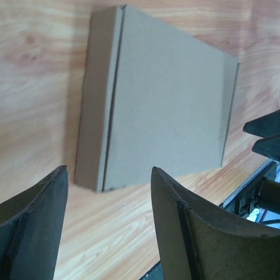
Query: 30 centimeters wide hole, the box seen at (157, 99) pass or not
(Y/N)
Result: Y
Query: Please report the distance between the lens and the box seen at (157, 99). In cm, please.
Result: 21.0
